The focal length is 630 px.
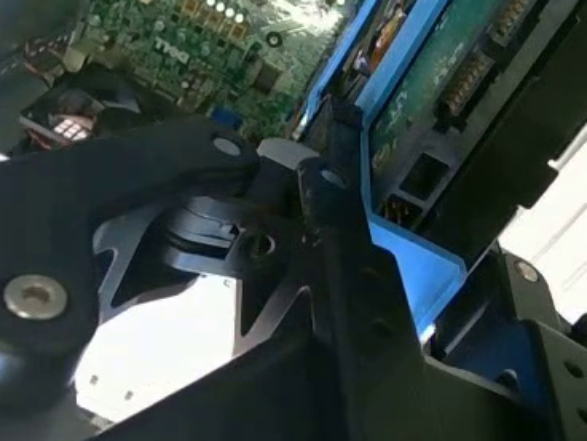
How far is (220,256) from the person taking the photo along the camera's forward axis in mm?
114

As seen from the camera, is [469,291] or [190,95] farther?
[190,95]

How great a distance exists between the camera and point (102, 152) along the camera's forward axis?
0.10 m

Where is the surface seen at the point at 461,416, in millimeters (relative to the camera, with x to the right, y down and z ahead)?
(23, 27, 85)

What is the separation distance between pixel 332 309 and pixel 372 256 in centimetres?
1.6

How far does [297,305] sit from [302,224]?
0.02m

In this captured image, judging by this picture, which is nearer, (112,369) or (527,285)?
(527,285)

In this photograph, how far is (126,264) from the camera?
10.4cm

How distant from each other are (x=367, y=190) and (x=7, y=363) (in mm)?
76

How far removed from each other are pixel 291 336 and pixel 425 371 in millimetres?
19

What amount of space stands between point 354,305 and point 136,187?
0.121 ft

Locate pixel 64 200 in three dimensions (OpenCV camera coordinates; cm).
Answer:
(-3.0, -0.3, 8.8)

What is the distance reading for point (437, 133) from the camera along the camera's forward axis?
0.12 m

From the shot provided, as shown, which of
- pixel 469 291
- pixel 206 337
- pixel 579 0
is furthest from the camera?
pixel 206 337

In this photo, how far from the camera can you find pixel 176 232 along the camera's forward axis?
11.0 centimetres

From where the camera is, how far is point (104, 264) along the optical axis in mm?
100

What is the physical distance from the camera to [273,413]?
0.07 meters

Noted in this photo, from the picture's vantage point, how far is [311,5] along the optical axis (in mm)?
429

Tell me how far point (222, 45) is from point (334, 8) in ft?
0.28

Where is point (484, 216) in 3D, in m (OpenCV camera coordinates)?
(0.040, -0.001, 0.128)

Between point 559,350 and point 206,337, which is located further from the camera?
point 206,337

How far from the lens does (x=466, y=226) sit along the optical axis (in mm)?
130

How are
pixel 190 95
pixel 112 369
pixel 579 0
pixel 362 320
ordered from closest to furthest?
pixel 362 320 < pixel 579 0 < pixel 190 95 < pixel 112 369
